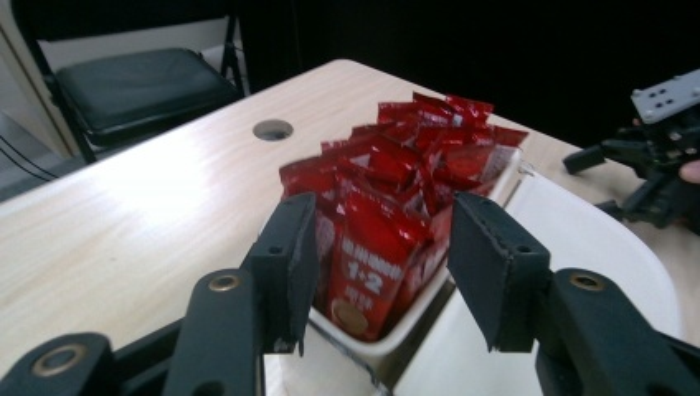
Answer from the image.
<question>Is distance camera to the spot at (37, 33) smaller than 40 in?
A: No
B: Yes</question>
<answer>B: Yes</answer>
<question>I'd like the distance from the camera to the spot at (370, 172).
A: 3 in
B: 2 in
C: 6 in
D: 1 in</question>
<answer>C: 6 in</answer>
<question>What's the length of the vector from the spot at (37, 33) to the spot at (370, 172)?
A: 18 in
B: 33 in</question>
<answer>B: 33 in</answer>
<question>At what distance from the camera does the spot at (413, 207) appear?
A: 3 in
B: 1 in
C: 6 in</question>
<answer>C: 6 in</answer>
